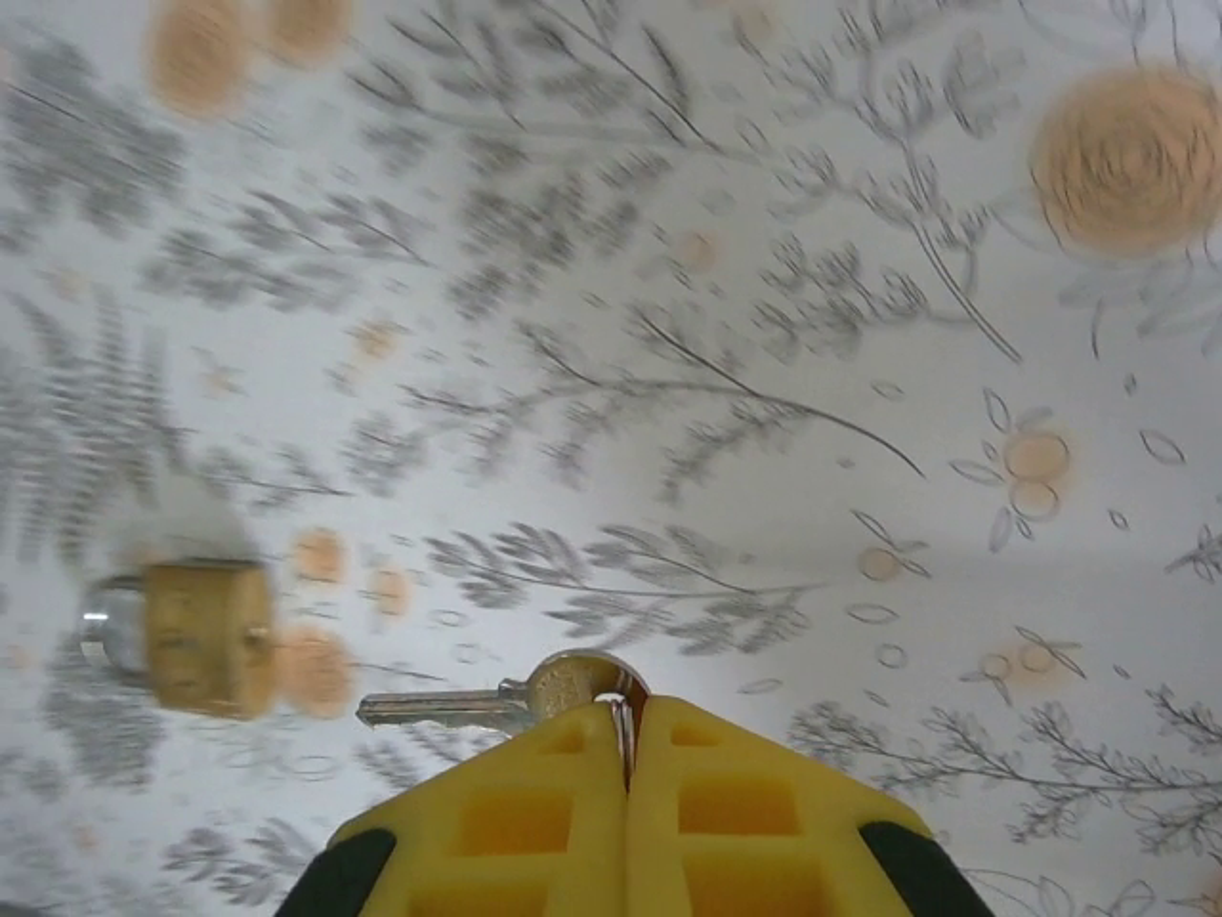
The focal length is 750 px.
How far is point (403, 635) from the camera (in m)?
0.224
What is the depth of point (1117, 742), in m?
0.167
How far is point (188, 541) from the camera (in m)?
0.248
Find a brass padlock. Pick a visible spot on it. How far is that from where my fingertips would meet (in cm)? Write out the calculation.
Where the fingertips would meet: pixel (626, 742), depth ≈ 9.3 cm
Brass padlock: pixel (180, 629), depth ≈ 22.8 cm
Ahead = object depth - fingertip depth = 22.8 - 9.3 = 13.5 cm
Right of the fingertips ≈ -13.6 cm
Down from the fingertips ≈ 1.7 cm
Total distance = sqrt(ahead^2 + right^2 + down^2) = sqrt(13.5^2 + (-13.6)^2 + 1.7^2) = 19.2 cm
